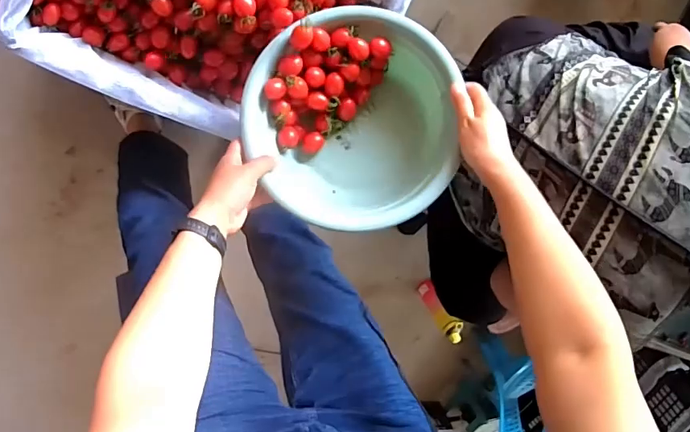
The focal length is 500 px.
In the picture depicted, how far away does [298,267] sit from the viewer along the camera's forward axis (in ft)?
2.526

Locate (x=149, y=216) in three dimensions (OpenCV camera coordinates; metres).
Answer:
(-0.279, 0.005, 0.671)

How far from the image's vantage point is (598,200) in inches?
23.73

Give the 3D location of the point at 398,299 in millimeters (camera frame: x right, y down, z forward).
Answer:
(200, 305, 1797)

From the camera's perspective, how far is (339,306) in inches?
27.46

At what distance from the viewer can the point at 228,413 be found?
51.0 cm

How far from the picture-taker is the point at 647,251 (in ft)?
1.866

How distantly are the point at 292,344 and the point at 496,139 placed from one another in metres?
0.395

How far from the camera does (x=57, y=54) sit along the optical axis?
0.521 m

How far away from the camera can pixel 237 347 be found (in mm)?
589

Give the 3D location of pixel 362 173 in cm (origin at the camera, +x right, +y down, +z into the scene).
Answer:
(2.3, -5.6, 65.8)

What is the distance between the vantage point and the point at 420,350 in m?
2.087

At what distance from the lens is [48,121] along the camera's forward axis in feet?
2.996
